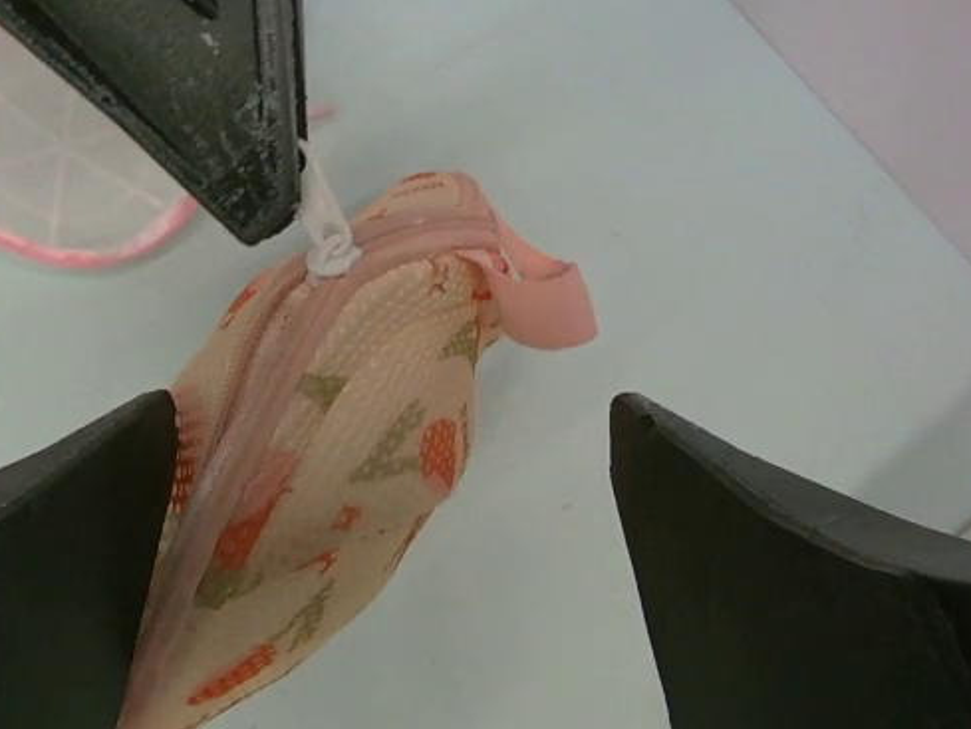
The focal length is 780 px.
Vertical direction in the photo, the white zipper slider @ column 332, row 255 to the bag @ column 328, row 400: down.
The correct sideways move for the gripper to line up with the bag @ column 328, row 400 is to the left.
